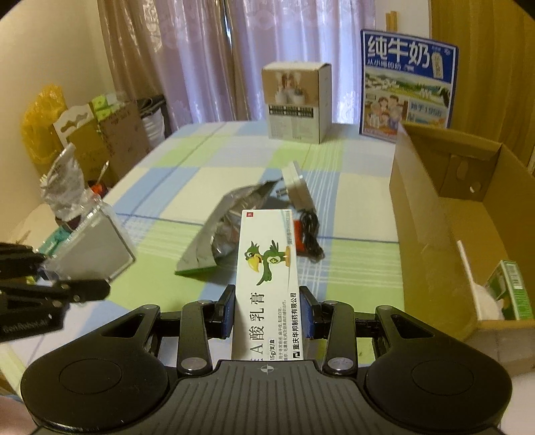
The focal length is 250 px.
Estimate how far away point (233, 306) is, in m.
0.127
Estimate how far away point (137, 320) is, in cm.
7.8
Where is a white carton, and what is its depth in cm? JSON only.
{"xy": [266, 333], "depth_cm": 11.9}
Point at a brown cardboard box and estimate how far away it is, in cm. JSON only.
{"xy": [457, 186], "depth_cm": 35.0}
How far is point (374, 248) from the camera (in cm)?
31.9
